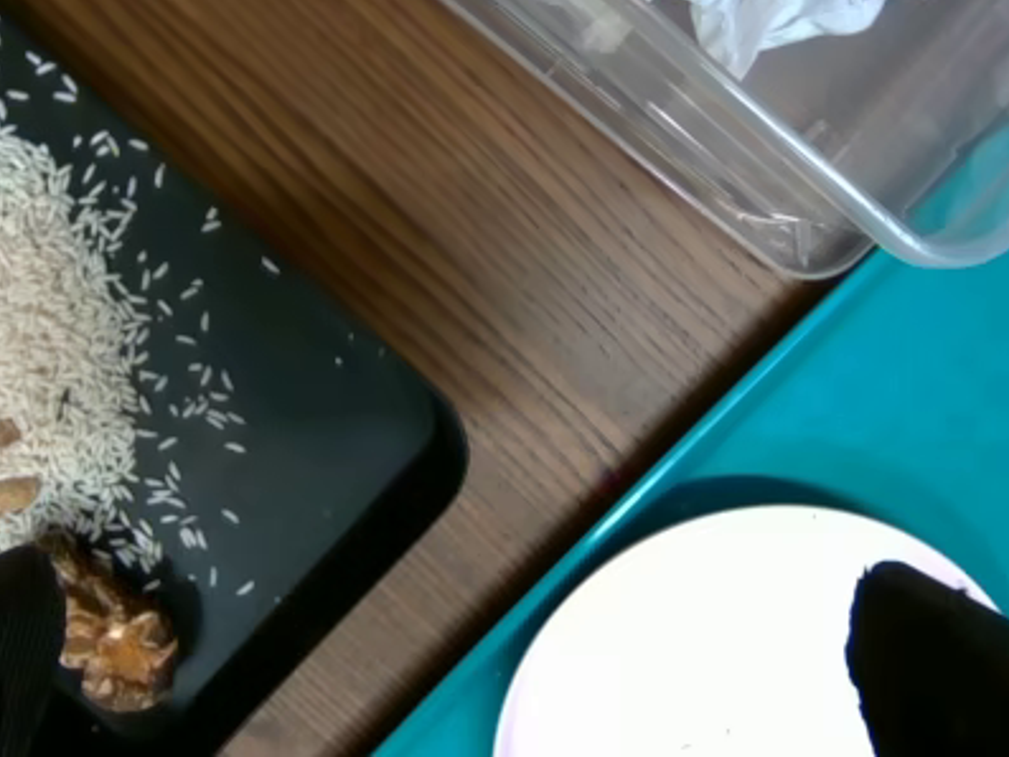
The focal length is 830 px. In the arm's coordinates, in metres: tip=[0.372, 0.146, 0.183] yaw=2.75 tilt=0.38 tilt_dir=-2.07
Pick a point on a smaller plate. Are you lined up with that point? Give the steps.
Smaller plate: pixel (687, 659)
Going straight down, the gripper lands at: (434, 356)
Error right in the picture ≈ 0.089 m
Error up in the picture ≈ -0.106 m
Picture right, in the arm's axes = (cos(yaw), sin(yaw)) = (cos(2.75), sin(2.75)) = (-0.924, 0.382)
Picture up, in the arm's axes = (-sin(yaw), cos(yaw)) = (-0.382, -0.924)
Move = error right * picture right + error up * picture up = 0.089 * (-0.924, 0.382) + (-0.106) * (-0.382, -0.924) = (-0.042, 0.132) m
Goal = tip + move = (0.372, 0.146) + (-0.042, 0.132) = (0.330, 0.278) m
Length of the move = sqrt((-0.042)^2 + 0.132^2) = 0.139 m
Lined up (within 0.02 m)? 0.139 >= 0.02, so no
